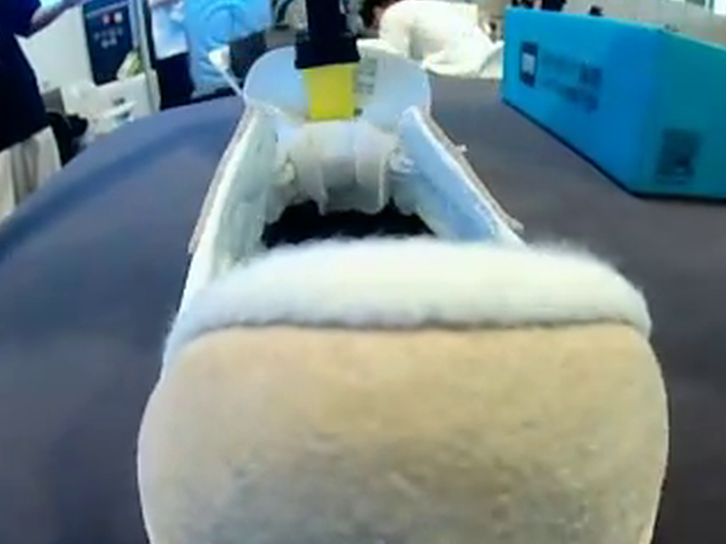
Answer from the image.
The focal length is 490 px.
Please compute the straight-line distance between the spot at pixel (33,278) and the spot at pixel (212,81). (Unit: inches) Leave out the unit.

114.3

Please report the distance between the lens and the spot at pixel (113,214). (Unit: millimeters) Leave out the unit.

395

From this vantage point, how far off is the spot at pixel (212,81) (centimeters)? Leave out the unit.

284.1

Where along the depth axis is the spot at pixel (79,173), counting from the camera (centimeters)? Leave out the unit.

56.3

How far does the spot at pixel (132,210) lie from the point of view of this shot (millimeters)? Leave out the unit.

395

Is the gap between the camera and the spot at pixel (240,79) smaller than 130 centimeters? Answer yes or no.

No.

